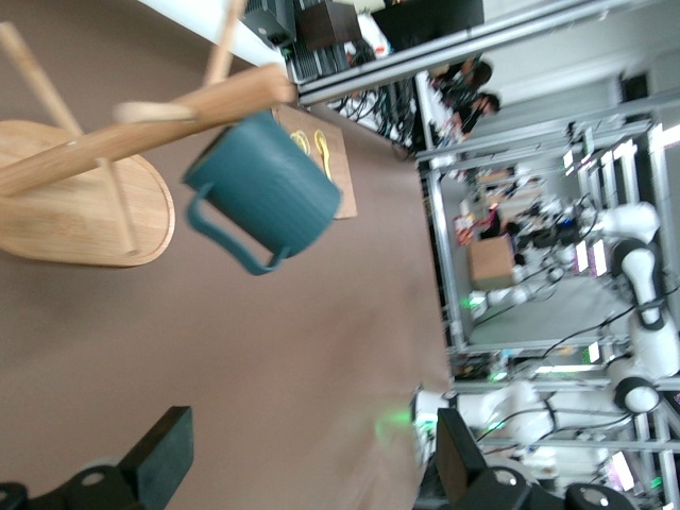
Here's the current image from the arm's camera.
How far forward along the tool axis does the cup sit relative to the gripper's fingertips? Approx. 12.2 centimetres.
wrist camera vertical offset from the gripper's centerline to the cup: Up: 9.7 centimetres.
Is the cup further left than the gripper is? Yes.
